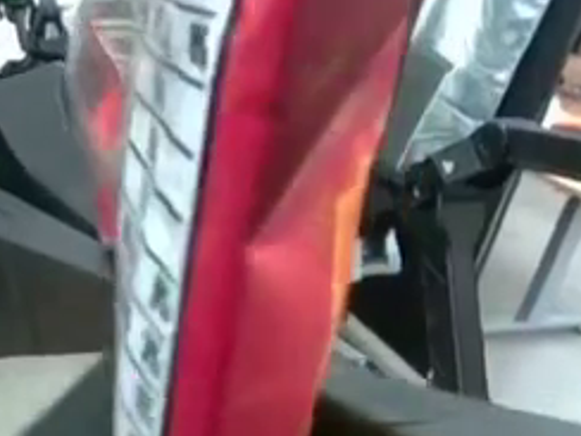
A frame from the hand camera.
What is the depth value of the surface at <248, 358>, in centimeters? 6.3 centimeters
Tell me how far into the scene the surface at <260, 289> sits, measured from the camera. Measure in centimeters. 6.2 centimeters
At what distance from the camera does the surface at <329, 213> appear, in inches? 2.5 inches
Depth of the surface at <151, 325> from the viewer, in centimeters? 6.6 centimeters
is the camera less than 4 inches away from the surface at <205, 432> yes
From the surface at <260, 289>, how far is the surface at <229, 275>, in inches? 0.1 inches
